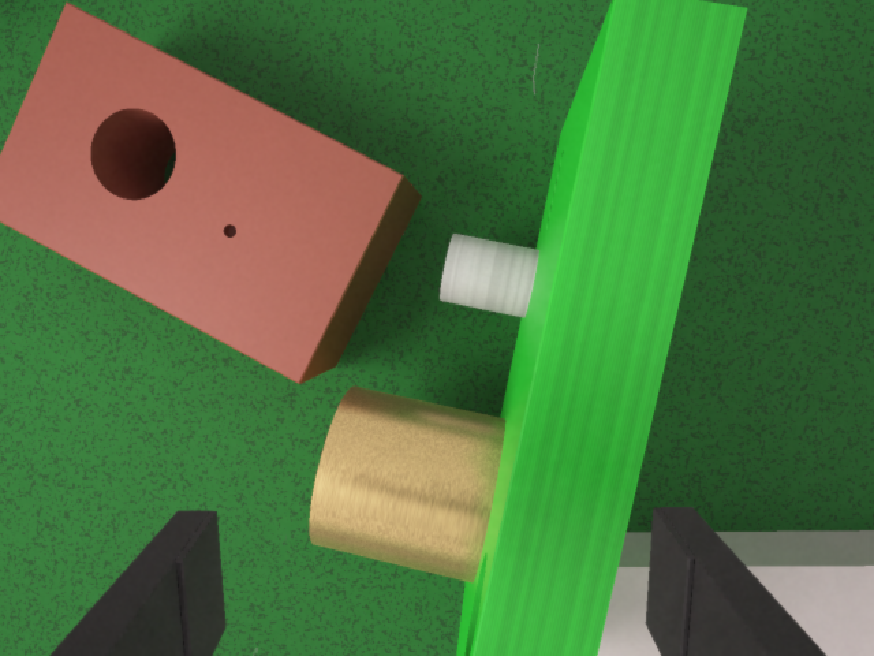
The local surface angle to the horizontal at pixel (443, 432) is 56 deg.
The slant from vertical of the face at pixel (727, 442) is 90 deg.
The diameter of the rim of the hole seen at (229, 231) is 0.4 centimetres.
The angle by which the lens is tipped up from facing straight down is 7 deg.
